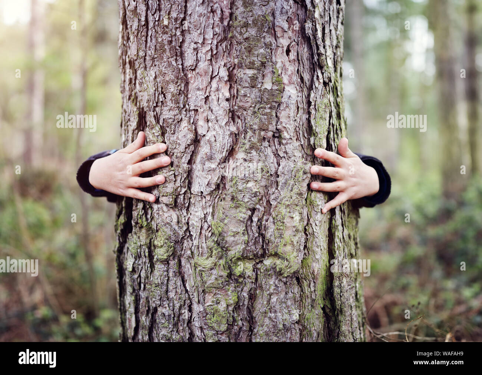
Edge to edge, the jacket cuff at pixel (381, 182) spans 0.08 meters.
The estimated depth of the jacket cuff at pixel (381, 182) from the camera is 0.63 meters.
